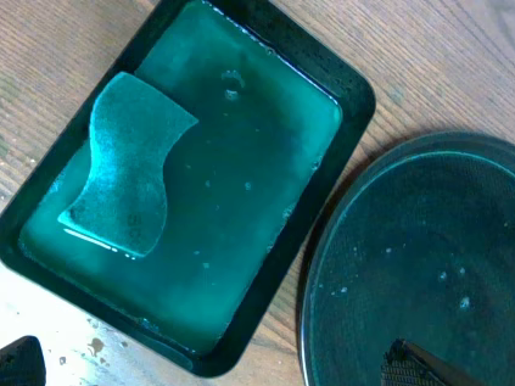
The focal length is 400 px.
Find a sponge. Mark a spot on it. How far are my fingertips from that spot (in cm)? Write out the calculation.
Where the fingertips would meet: pixel (210, 359), depth ≈ 9.5 cm
Sponge: pixel (127, 164), depth ≈ 27.4 cm
Forward = object depth - fingertip depth = 27.4 - 9.5 = 17.9 cm
Right of the fingertips ≈ -5.9 cm
Down from the fingertips ≈ -7.2 cm
Total distance = √(forward² + right² + down²) = √(17.9² + (-5.9)² + (-7.2)²) = 20.2 cm
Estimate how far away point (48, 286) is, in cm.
26.5
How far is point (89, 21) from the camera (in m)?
0.306
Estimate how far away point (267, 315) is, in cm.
32.9
